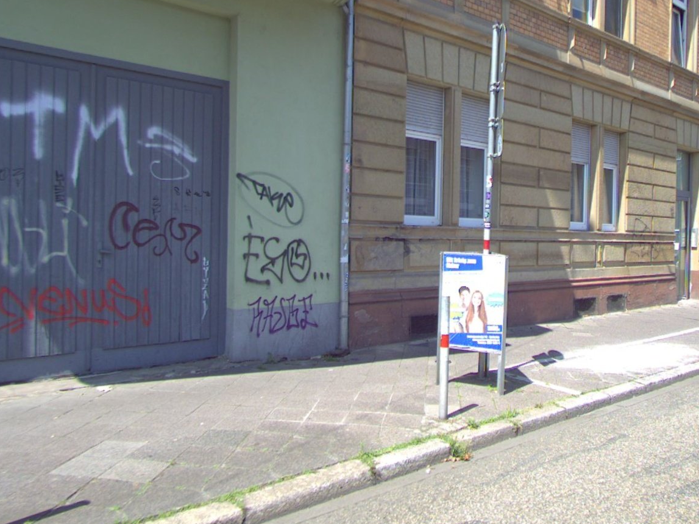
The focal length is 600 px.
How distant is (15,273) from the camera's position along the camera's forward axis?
546cm

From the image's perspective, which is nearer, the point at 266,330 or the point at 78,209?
the point at 78,209

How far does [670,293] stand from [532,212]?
197 inches

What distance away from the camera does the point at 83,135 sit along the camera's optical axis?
574 centimetres

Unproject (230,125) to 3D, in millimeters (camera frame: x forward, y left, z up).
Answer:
(6461, 1243, 1390)

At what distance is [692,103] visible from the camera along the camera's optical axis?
12506 mm

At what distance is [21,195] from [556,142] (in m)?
7.73

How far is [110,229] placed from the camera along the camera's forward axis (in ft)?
19.3

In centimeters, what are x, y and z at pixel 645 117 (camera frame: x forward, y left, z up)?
(1161, -596, 279)

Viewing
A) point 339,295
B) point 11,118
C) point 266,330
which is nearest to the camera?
point 11,118

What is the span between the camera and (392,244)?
7692mm

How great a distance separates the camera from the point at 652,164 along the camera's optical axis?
11.8m

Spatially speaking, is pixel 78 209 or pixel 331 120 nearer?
pixel 78 209

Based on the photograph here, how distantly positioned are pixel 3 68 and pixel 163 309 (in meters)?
2.47

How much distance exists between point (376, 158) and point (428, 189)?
1637mm

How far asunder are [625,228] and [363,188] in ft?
21.4

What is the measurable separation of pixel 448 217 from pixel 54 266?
4.92 meters

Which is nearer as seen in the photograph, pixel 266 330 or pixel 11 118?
pixel 11 118

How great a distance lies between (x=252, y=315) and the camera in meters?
6.57

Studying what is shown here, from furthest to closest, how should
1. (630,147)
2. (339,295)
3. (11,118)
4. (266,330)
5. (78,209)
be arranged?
(630,147) > (339,295) > (266,330) > (78,209) > (11,118)

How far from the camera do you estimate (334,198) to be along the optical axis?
23.5 ft

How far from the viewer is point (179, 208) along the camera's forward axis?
6.27 m

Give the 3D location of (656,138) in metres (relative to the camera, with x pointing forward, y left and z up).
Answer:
(11.82, -6.29, 2.42)
